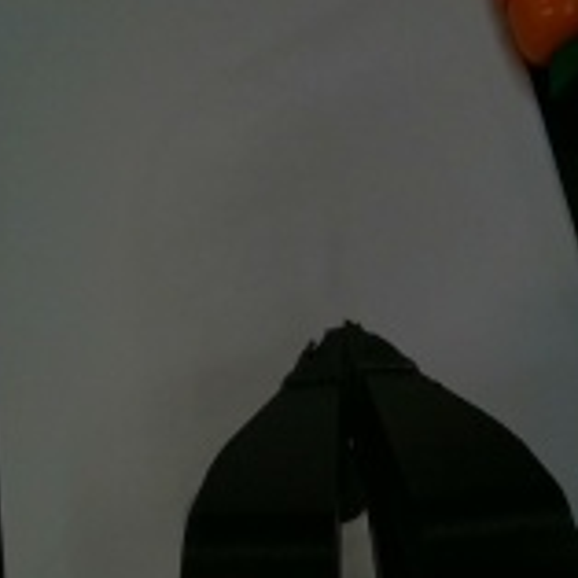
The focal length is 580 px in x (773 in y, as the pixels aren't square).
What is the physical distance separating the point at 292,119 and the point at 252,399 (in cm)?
10.0

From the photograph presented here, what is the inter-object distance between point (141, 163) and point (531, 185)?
18.5 centimetres

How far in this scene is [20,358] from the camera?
29.4 cm

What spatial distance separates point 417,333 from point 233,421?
84 millimetres

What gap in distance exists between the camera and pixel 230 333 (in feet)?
0.860

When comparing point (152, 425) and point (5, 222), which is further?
point (5, 222)

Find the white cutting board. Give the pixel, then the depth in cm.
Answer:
(252,222), 27.0 cm

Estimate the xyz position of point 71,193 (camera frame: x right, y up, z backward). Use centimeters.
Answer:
(-11.2, 3.7, -30.4)

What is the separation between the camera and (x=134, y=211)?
290 mm

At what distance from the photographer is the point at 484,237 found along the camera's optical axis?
0.775 feet

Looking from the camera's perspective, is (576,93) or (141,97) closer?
(576,93)

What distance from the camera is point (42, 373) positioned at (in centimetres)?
28.8

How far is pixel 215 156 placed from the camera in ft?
0.926

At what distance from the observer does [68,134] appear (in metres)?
0.312

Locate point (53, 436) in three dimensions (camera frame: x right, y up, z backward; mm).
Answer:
(-111, -52, -280)

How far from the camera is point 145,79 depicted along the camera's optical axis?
30.4 centimetres

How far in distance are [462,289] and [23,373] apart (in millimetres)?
212
